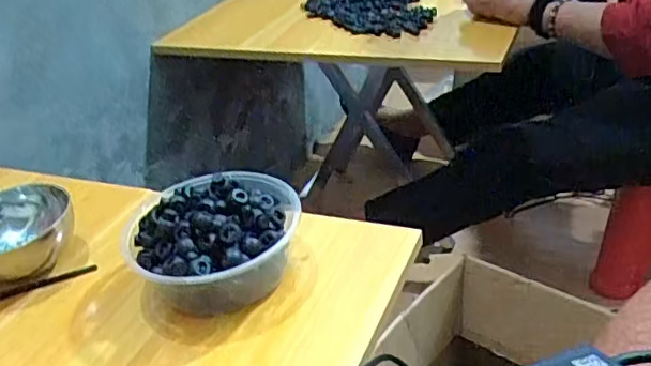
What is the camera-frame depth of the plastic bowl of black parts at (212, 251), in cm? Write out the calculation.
Edges: (123, 241), (290, 241)
Real size across the view ≈ 13.5 cm
Apparent size = 290 - 123 = 167 px
Focal length ≈ 630 px
Depth = focal length · real size / apparent size = 630 · 13.5 / 167 = 50.9 cm
